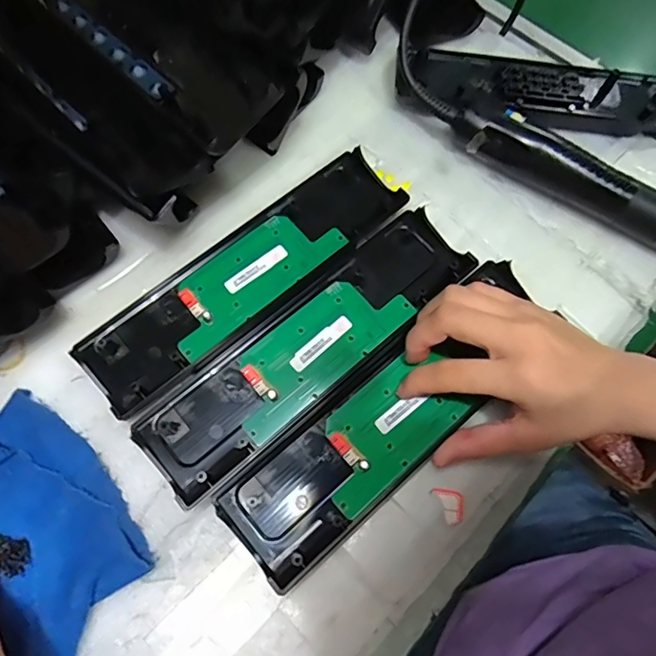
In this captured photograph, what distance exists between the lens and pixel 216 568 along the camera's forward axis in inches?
11.65

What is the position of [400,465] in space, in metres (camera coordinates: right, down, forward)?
(0.045, 0.084, 0.310)

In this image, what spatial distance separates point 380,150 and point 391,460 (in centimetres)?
23.8

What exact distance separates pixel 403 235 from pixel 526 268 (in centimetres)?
9.4

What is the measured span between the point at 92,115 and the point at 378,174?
0.678 ft

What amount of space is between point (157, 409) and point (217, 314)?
73 millimetres

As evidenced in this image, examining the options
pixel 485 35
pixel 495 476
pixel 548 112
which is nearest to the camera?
pixel 495 476

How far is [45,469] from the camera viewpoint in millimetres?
308

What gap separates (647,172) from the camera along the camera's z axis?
39.3 cm

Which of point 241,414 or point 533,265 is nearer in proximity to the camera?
point 241,414

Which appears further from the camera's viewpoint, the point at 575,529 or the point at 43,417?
the point at 575,529

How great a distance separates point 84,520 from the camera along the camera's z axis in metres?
0.298

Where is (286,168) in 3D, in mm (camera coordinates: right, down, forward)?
(-33, -125, 394)

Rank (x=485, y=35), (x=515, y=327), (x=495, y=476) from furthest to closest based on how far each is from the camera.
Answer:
1. (x=485, y=35)
2. (x=495, y=476)
3. (x=515, y=327)

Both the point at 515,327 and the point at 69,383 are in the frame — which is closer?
the point at 515,327

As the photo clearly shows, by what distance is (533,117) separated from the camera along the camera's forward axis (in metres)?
0.410

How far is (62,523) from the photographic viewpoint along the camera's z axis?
0.297 metres

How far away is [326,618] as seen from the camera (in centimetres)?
29.1

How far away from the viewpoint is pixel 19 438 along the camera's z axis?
1.022 feet

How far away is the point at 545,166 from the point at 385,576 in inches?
11.92

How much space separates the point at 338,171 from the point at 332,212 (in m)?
0.038

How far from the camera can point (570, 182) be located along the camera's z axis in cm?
37.0

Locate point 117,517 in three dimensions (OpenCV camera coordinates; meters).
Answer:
(-0.126, 0.114, 0.302)
